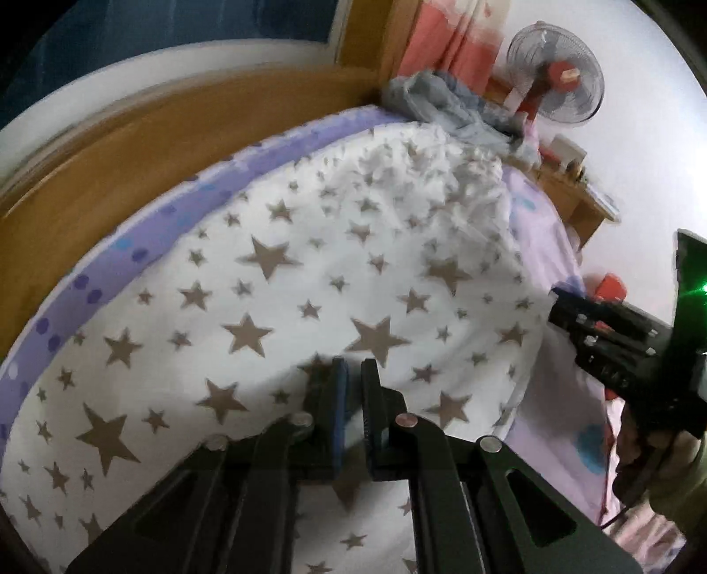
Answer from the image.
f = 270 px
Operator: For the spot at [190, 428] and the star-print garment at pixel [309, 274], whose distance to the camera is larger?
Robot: The star-print garment at pixel [309, 274]
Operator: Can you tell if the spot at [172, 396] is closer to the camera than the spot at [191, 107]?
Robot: Yes
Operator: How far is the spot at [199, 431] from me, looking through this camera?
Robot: 91 millimetres
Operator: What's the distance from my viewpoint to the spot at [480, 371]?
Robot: 127 millimetres
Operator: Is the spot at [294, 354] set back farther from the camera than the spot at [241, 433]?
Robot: Yes
